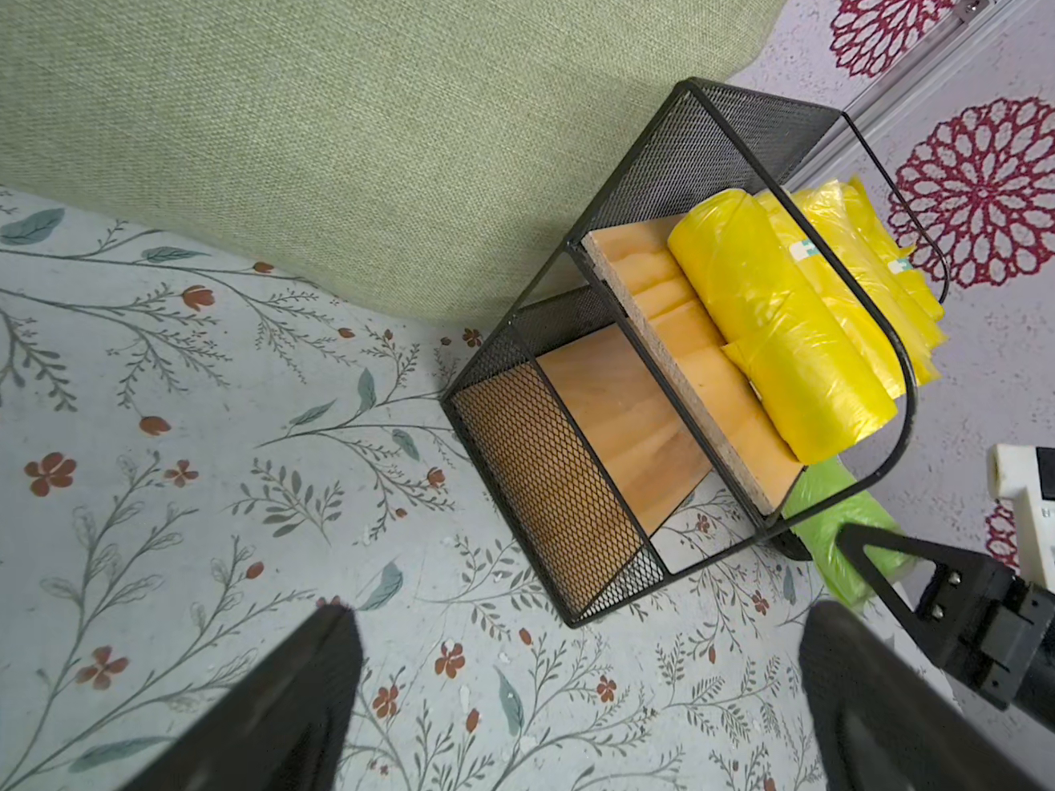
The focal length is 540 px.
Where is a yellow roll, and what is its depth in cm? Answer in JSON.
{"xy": [821, 393], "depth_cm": 25.2}
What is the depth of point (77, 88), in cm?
21.2
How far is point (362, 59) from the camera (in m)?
0.220
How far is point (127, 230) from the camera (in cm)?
29.5
